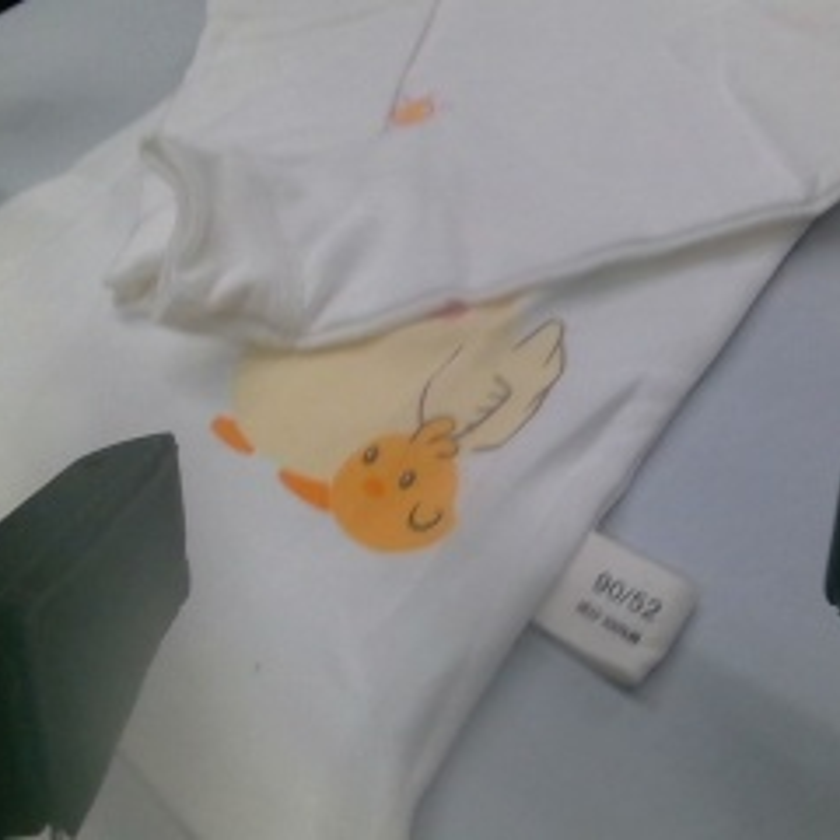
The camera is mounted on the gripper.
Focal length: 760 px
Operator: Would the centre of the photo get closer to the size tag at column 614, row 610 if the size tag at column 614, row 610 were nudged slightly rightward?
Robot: No
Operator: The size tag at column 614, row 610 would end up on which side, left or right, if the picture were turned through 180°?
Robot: Left
